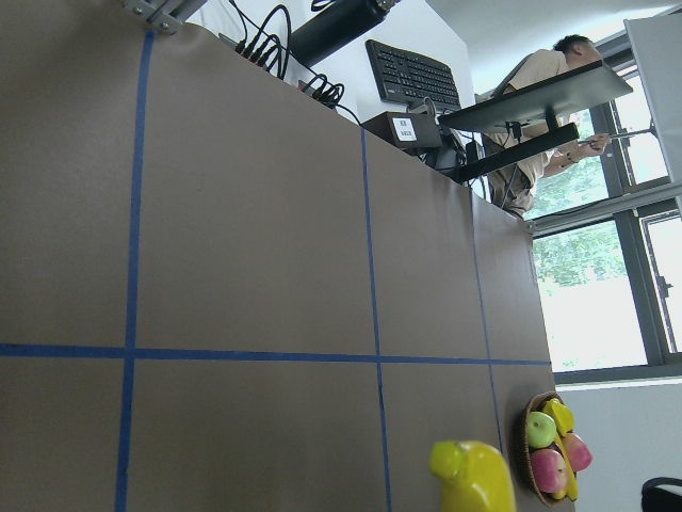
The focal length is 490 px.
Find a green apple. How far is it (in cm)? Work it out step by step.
Pixel: (540, 429)
Opposite edges: (541, 412), (541, 447)
Size in the image = 447 − 412 = 35 px
Real size ≈ 7.4 cm
Depth = focal length × real size ÷ size in the image = 490 × 7.4 ÷ 35 = 103.6 cm
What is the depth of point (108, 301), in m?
0.46
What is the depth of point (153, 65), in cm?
55.2
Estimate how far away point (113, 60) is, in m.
0.52
